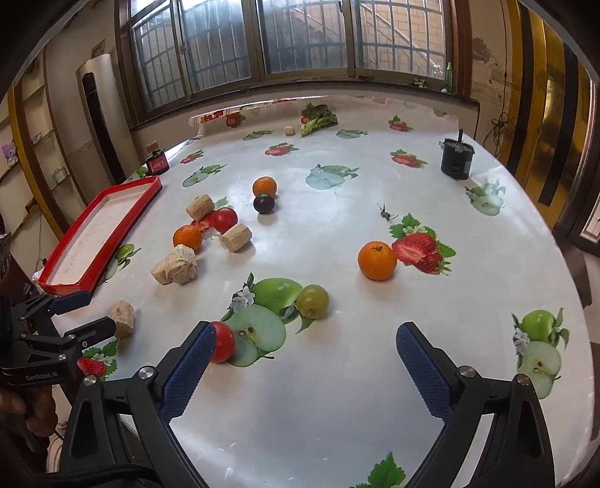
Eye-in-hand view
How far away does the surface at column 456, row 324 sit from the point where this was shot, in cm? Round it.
16 cm
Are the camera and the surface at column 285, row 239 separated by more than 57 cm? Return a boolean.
False
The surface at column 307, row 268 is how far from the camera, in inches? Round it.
9 in
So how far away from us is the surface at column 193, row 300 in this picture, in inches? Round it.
8 in
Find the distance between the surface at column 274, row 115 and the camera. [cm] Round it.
63 cm
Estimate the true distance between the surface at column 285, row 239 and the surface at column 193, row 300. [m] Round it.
0.12 m
